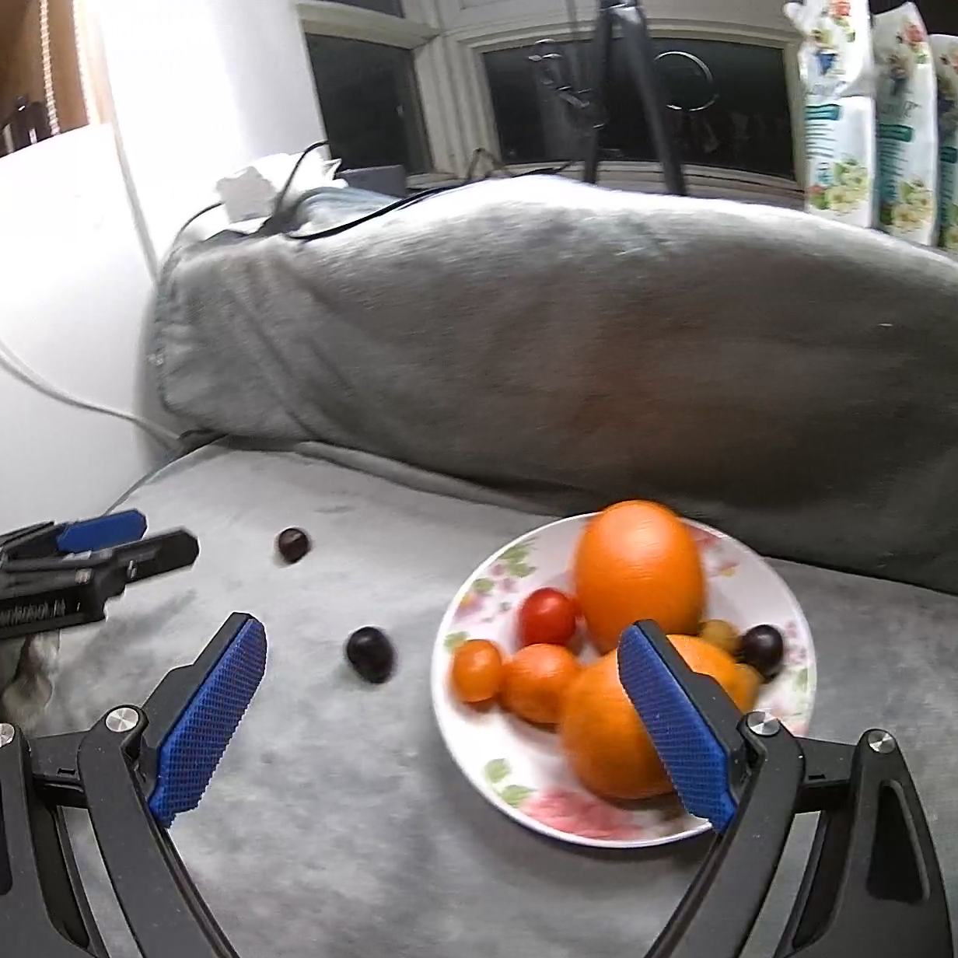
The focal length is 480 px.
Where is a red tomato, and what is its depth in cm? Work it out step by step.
Position in the image: (545, 616)
Edge pixels: (518, 618), (577, 615)
Size in pixels = sqrt((577 - 518)**2 + (618 - 615)**2) = 59 px
Physical size ~ 2.8 cm
Distance from the camera = focal length * physical size / size in pixels = 480 * 2.8 / 59 = 22.8 cm
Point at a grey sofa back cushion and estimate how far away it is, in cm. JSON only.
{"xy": [834, 394], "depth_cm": 17.2}
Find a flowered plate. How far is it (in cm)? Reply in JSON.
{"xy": [511, 760], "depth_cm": 17.3}
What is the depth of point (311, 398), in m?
0.380
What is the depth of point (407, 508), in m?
0.342
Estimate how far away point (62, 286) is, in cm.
32.3
